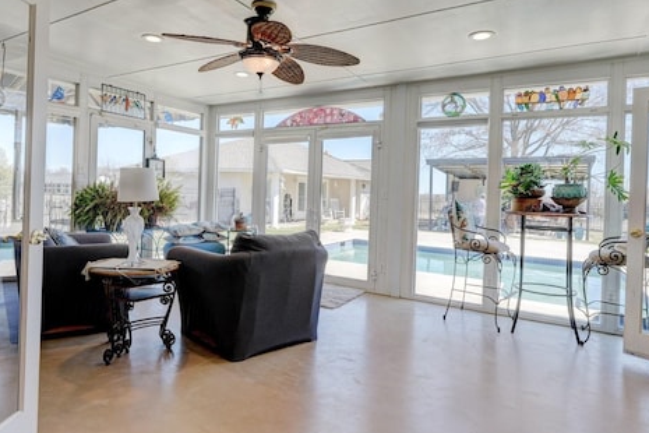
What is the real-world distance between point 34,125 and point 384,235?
4.18 meters

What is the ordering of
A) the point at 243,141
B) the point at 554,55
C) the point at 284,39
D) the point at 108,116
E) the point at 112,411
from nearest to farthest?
the point at 112,411
the point at 284,39
the point at 554,55
the point at 108,116
the point at 243,141

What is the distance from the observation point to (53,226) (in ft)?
15.1

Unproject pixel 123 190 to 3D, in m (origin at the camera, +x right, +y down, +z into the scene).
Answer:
(-1.56, -0.20, 3.11)

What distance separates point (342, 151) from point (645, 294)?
3.46m

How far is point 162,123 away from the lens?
5832 millimetres

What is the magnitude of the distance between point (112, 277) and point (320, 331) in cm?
184

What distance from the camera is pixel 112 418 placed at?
225cm

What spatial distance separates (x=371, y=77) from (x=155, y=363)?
375 centimetres

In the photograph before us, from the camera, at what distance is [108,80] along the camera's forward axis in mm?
5008

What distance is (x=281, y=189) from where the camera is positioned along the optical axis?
6.20 meters

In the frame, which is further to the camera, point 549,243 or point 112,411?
point 549,243

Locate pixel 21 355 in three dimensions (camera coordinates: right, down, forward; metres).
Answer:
(-1.44, 0.66, 1.91)

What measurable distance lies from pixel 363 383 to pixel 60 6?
351 centimetres

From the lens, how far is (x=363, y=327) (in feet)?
13.4

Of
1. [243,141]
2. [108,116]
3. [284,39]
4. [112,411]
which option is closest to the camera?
[112,411]

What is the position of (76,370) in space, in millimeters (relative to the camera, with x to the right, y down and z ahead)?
(-1696, 1046, 2784)

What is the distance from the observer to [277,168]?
6.21 meters

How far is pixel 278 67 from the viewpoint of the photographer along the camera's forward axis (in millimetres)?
3180

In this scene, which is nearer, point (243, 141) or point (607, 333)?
point (607, 333)

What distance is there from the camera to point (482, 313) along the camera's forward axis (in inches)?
189

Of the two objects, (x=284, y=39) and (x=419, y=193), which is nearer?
(x=284, y=39)

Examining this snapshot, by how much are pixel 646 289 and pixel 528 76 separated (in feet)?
7.47
